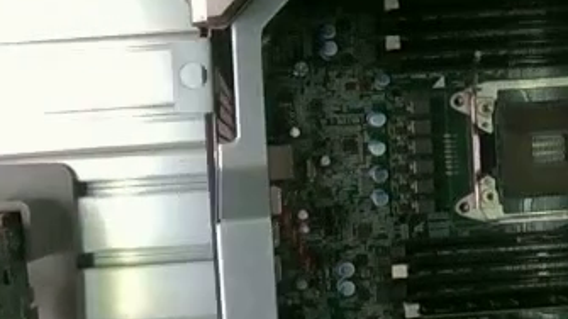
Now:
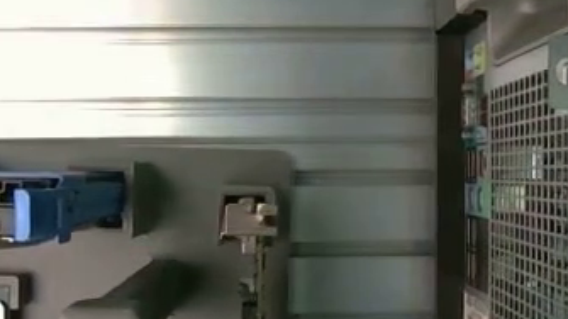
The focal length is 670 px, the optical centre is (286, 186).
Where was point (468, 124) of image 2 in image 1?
hidden
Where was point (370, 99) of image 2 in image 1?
[148, 106]
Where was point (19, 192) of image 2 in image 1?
out of view
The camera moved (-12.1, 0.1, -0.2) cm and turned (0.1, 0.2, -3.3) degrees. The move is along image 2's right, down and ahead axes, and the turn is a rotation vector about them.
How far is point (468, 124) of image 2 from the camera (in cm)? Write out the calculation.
In image 1: hidden, so can't triangulate
Depth by eye ≈ 34.2 cm
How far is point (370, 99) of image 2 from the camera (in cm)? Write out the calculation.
In image 1: (148, 106)
Lens distortion: small
Corrected for the turn = (148, 106) rotated by (-0.1, -0.2, 3.3) degrees = (150, 99)
Parallax in x = 150 - 370 = -220 px
Pixels from centre = 150 - 286 = -136 px
Depth = (focal length × move right - pixels from centre × move ahead) / parallax = (670 × (-12.1) - (-136) × (-0.2)) / (-220) = (-8107 - 27.2) / (-220) = -8134.2 / (-220) = 37.0 cm
